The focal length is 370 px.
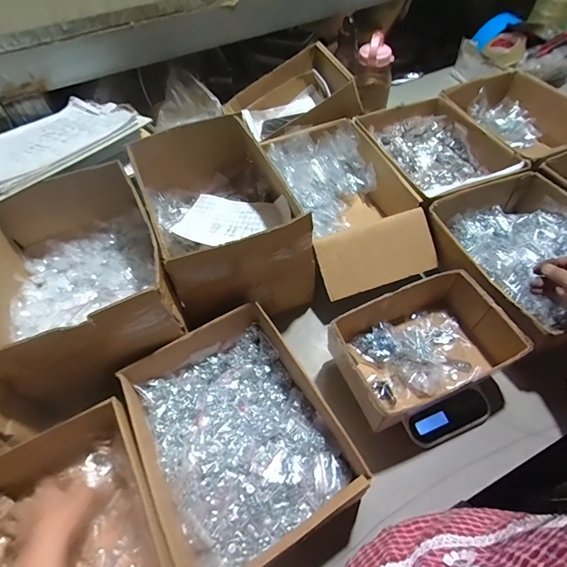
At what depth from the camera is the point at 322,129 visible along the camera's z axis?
0.869 m

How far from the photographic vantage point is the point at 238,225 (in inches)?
27.32

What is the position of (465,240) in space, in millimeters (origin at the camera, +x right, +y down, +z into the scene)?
(365, -86, 739)

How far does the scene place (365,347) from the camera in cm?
62.8

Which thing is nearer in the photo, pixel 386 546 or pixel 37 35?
pixel 386 546

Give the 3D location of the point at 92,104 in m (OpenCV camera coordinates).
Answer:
(-0.419, -0.394, 0.807)

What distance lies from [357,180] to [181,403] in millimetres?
637

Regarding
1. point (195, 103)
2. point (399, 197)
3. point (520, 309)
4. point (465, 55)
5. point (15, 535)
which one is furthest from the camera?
point (465, 55)

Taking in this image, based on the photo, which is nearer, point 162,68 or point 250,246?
point 250,246

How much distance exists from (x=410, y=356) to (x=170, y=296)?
392mm

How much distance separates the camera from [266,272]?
2.090ft

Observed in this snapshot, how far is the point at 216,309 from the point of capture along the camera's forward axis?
64.5 cm

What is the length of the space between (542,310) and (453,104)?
59.4 cm

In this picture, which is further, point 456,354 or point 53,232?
point 53,232

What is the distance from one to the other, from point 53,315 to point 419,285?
600 mm

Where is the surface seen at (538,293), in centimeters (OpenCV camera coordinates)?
(41.1, 1.6, 59.2)

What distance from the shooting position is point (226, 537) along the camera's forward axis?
0.465 m

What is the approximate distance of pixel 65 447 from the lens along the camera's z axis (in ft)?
1.790

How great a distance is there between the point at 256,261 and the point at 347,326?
196 mm

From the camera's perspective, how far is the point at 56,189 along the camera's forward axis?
2.143 ft

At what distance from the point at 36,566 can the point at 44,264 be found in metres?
0.499

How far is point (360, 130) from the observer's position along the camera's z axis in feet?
2.814

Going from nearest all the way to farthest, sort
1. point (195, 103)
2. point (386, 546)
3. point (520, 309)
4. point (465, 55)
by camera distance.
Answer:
point (386, 546), point (520, 309), point (195, 103), point (465, 55)
